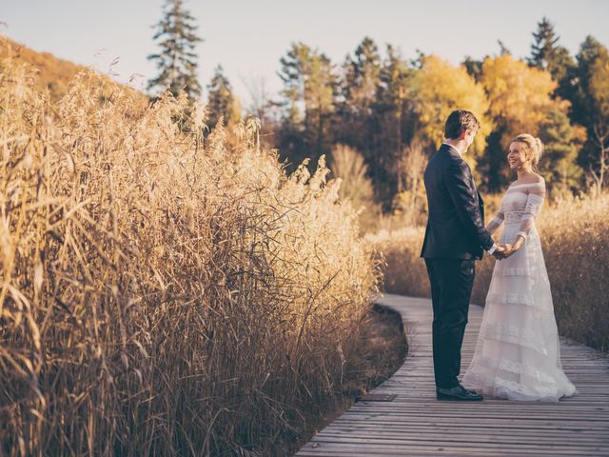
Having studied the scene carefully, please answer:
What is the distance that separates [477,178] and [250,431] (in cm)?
3302

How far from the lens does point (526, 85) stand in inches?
1383

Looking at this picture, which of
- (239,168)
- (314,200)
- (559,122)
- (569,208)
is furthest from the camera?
(559,122)

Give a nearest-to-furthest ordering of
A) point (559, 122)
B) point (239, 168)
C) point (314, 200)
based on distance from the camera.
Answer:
point (239, 168) → point (314, 200) → point (559, 122)

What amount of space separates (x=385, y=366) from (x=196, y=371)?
12.4 ft

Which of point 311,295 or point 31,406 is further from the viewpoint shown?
point 311,295

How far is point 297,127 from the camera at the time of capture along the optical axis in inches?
1610

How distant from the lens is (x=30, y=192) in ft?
8.96

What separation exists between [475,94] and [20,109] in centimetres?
3354

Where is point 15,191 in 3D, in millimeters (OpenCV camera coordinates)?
(-1052, -133, 2512)

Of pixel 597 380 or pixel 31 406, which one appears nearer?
pixel 31 406

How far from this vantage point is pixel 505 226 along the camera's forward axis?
4.80 meters

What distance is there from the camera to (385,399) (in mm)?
4316

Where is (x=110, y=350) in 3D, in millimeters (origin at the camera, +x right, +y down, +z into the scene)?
(-778, 491, 2770)

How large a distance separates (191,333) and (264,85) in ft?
91.9

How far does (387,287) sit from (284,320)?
13044 mm

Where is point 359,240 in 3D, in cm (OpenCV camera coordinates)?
(59, 13, 739)

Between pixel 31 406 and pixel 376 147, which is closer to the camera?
pixel 31 406

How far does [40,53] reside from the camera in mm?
44562

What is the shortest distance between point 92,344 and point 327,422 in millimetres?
2427

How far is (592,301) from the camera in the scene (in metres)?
6.74

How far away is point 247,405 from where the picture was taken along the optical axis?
3.83m

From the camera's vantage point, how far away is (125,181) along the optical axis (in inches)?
135
